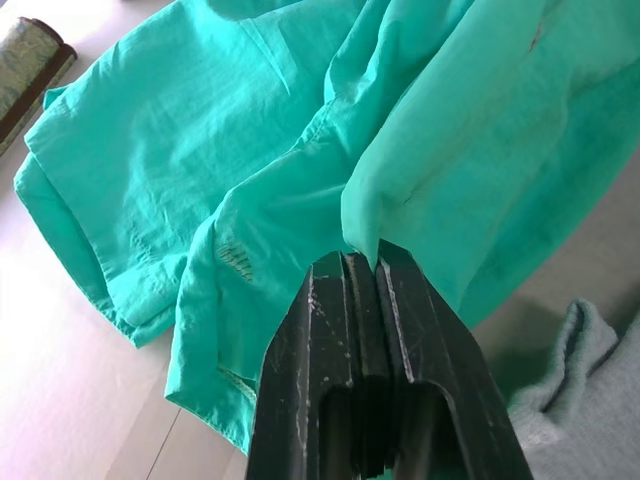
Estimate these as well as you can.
> Which one is closer to the lens, the point at x=167, y=170 or the point at x=441, y=126, in this image? Reply in plain English.
The point at x=441, y=126 is in front.
> what is distance between the point at x=48, y=334 and the point at x=365, y=257
Give it in cm. Reply in plain English.
Best guess: 20.9 cm.
> So how far away from us is the point at x=540, y=260 in this picture (cm)? Reply in plain English.
It's 15.4 cm away.
> From where this photo was taken, how far away is the point at x=72, y=325 (cm)? Reply in plain English.
The point at x=72, y=325 sits about 20.7 cm away.
